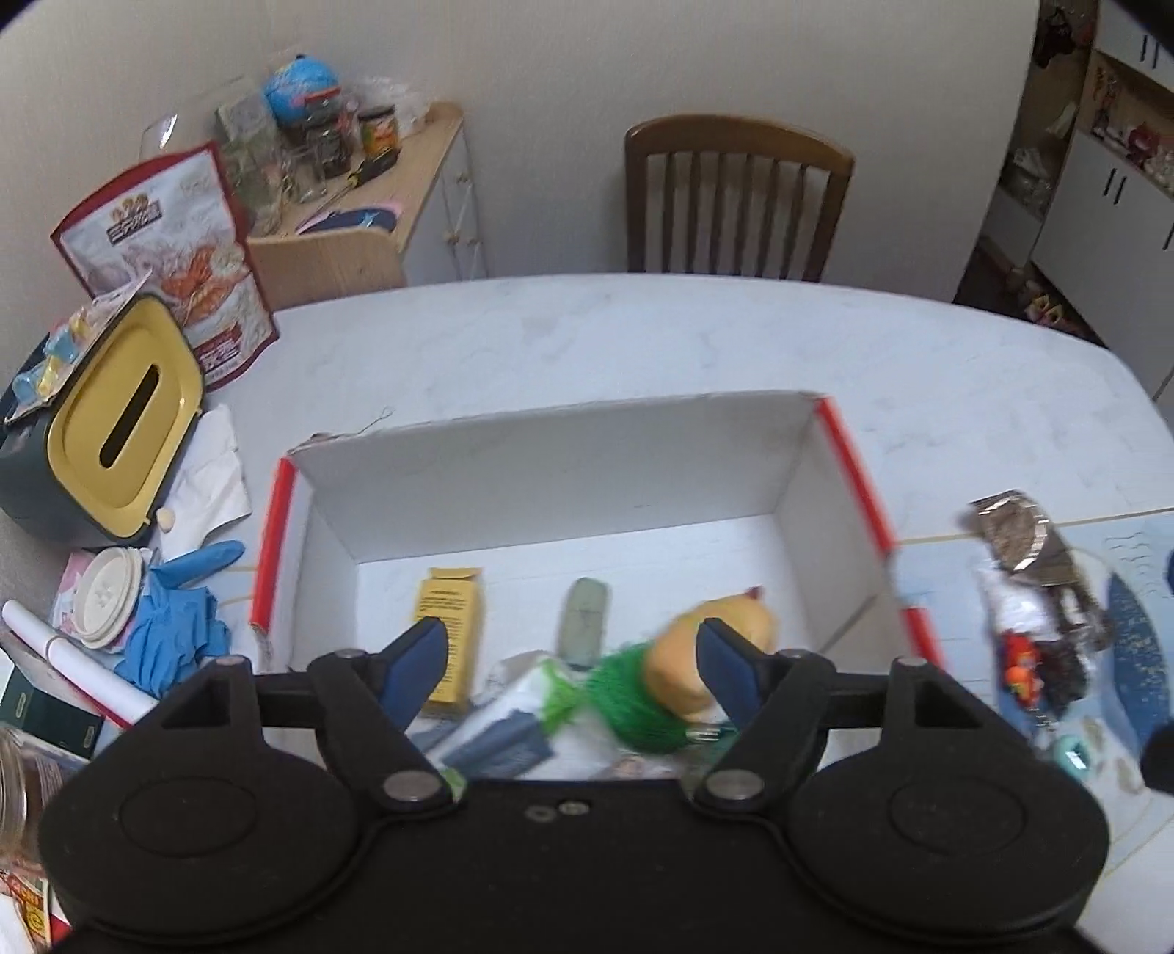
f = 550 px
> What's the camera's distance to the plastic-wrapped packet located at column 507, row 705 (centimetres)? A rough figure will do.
About 23 centimetres.
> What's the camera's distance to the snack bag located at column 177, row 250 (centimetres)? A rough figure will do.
About 33 centimetres.
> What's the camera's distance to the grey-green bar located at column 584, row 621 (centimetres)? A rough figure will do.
About 29 centimetres.
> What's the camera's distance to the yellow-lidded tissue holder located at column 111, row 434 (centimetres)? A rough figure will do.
About 29 centimetres.
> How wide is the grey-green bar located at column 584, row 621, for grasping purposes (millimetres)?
About 25 millimetres.
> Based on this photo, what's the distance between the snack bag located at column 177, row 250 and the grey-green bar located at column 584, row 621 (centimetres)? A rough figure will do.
About 44 centimetres.
